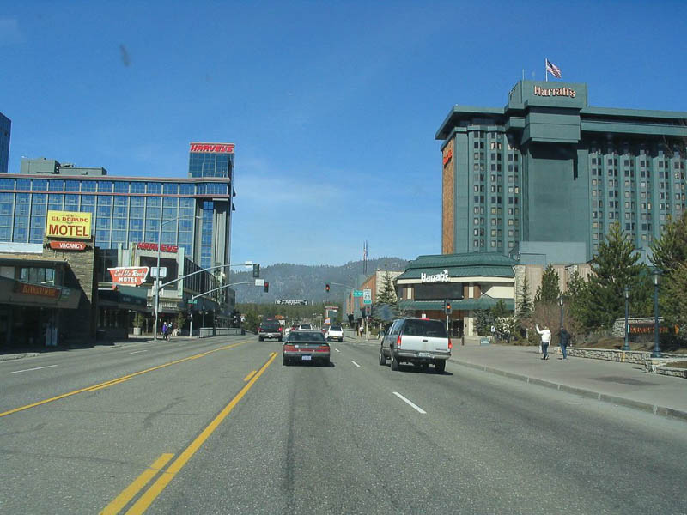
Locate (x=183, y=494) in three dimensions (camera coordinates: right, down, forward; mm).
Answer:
(-1604, 2378, 6113)

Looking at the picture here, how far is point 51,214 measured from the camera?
163ft

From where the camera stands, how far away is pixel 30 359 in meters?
28.0

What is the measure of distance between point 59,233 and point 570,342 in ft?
130

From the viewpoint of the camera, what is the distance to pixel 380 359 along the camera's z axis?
86.6 ft

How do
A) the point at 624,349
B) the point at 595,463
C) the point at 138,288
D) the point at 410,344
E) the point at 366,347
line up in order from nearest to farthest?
1. the point at 595,463
2. the point at 410,344
3. the point at 624,349
4. the point at 366,347
5. the point at 138,288

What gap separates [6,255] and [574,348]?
39.7 metres

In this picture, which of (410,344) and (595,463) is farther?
(410,344)

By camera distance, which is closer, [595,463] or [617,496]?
[617,496]

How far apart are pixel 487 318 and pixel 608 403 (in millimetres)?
64663

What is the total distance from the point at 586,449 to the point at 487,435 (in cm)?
153

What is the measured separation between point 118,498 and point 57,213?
48.6 m

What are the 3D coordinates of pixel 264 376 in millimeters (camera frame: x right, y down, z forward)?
(-2445, 3702, 19000)

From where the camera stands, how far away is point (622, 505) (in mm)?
6180

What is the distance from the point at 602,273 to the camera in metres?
39.3

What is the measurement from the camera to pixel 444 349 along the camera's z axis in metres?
22.3

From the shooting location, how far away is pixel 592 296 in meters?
39.5

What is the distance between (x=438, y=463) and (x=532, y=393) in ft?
33.1

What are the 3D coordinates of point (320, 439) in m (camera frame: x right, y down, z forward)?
(-0.34, 2.72, 9.13)

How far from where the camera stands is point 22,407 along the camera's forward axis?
11.5 meters

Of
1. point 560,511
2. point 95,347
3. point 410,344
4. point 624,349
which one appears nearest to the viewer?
point 560,511

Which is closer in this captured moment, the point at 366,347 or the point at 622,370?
the point at 622,370

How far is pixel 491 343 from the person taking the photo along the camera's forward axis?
59.6m
